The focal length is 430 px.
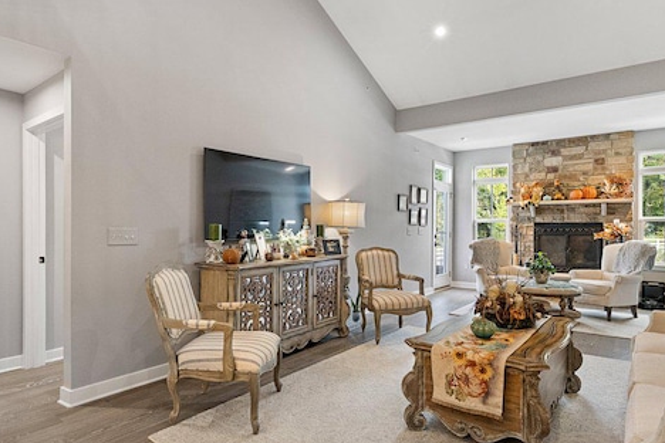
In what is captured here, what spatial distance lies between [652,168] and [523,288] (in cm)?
396

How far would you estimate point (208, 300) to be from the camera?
3709 millimetres

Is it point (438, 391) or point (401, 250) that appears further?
point (401, 250)

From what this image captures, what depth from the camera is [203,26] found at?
396 centimetres

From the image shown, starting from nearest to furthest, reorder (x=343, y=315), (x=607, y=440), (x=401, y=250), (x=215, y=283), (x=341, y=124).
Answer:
1. (x=607, y=440)
2. (x=215, y=283)
3. (x=343, y=315)
4. (x=341, y=124)
5. (x=401, y=250)

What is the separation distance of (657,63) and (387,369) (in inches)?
184

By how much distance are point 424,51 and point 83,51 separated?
13.5ft

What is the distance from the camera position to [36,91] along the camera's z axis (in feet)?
12.0

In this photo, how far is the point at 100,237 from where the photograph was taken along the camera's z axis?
10.4 ft

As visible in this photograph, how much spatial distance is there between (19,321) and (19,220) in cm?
90

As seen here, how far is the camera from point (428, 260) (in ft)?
26.2

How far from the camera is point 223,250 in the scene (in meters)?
3.90

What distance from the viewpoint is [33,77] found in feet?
11.2

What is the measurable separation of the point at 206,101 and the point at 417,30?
2.91 meters

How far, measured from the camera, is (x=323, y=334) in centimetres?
455

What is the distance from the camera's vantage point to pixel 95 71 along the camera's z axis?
10.4 ft

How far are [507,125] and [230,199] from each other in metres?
4.68

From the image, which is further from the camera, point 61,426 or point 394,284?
point 394,284

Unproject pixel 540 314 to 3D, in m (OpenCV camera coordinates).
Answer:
(1.52, 0.68, 3.14)

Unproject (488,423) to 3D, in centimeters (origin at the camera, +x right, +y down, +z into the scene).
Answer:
(86, 112, 235)

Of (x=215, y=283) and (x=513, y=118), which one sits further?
(x=513, y=118)

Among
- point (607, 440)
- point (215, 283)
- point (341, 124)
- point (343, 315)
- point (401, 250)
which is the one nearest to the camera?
point (607, 440)

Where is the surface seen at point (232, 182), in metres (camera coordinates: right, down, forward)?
(-0.96, -0.37, 4.11)
